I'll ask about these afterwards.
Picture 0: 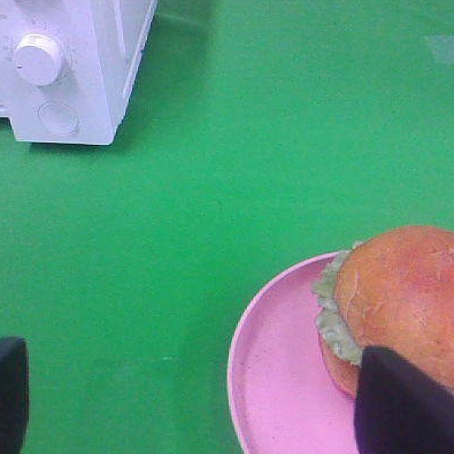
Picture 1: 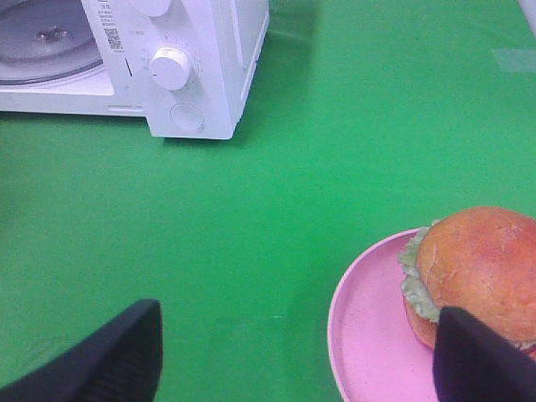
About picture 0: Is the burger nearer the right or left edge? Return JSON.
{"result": "right"}
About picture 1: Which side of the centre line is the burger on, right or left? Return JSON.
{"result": "right"}
